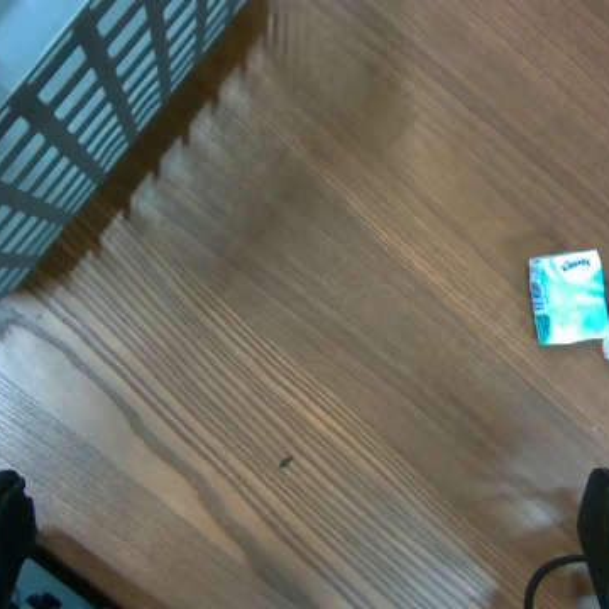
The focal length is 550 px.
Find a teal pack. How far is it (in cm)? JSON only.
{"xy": [567, 285], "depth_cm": 43.8}
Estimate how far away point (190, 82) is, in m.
0.428
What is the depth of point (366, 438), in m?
0.448
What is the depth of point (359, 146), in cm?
44.5
